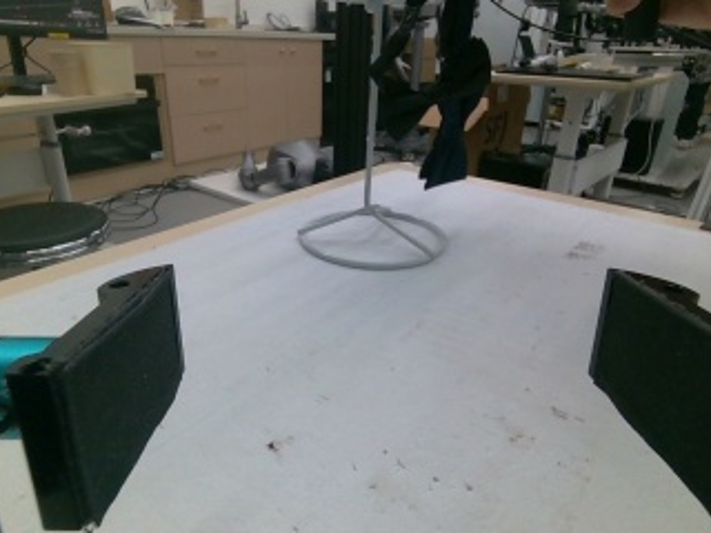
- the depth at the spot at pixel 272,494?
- Around 19.9cm
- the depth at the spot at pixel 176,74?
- Around 262.0cm
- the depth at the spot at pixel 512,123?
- Around 234.3cm
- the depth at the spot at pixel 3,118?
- Around 117.5cm
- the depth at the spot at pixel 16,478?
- Around 19.9cm
